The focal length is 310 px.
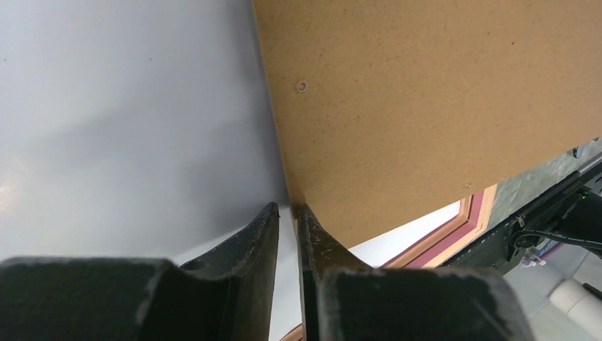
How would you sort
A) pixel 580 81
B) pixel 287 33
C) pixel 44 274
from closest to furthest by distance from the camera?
pixel 44 274 → pixel 287 33 → pixel 580 81

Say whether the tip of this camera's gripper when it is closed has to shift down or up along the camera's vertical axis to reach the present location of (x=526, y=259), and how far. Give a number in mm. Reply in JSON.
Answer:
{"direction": "down", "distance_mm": 106}

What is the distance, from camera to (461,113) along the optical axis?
0.556 ft

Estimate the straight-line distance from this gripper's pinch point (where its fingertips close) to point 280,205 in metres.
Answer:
0.007

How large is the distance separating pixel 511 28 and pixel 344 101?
101mm

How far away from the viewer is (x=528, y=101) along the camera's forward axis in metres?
0.189

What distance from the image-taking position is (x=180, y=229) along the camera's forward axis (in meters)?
0.133

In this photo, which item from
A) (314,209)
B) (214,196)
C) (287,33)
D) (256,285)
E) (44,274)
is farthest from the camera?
(314,209)

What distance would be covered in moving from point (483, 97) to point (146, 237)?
0.186m

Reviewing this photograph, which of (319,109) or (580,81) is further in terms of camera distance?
(580,81)

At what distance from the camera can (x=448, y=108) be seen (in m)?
0.163

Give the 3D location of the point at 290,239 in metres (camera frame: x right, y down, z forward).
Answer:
(-0.005, 0.037, 0.171)

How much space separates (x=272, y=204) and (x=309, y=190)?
0.022 m

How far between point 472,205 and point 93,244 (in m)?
0.241

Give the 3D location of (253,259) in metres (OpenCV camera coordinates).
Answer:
(-0.012, 0.023, 0.080)

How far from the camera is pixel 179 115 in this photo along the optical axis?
0.110m

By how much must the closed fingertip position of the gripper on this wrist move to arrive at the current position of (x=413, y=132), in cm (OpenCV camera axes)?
(6.6, -3.8, 1.1)

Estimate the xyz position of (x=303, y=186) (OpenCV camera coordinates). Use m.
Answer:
(0.002, 0.007, 0.147)

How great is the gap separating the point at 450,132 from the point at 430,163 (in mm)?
21

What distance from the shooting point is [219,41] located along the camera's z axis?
10.5 centimetres

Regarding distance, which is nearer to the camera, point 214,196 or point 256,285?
point 256,285

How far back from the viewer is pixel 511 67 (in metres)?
0.169

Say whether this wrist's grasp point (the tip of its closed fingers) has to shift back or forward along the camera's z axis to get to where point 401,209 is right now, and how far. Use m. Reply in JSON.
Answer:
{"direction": "forward", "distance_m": 0.041}

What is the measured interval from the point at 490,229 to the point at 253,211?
285mm

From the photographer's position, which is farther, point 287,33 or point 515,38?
point 515,38

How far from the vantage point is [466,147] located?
18.6 centimetres

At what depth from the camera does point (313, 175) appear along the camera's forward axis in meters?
0.146
